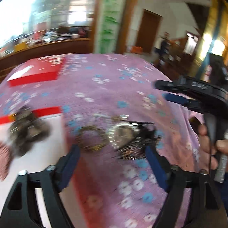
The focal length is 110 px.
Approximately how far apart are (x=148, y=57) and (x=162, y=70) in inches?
59.28

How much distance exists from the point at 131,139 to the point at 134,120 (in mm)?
69

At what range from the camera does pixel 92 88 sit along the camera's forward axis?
33.3cm

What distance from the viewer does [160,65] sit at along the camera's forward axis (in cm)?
261.0

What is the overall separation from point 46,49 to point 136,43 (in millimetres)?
4137

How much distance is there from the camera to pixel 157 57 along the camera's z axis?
2.531 metres

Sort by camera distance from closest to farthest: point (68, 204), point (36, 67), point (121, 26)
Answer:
point (68, 204), point (36, 67), point (121, 26)

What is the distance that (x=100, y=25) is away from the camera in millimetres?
673

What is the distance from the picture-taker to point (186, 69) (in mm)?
2133

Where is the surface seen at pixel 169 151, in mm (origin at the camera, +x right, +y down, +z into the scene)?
(129, 85, 217)

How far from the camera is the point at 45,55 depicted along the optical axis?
572 mm

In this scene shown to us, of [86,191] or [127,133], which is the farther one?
[127,133]

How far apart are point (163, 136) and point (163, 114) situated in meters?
0.082

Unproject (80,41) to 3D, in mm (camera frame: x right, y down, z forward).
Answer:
(-242, -519, 617)

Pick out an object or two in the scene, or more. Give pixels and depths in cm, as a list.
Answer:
- red-rimmed white tray (47,112): 21.4 cm
- dark scrunchie (26,128): 13.8 cm
- closed red box (37,74): 30.2 cm

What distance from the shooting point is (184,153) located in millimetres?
215

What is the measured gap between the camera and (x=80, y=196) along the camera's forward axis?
0.423 feet

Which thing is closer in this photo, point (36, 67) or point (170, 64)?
point (36, 67)
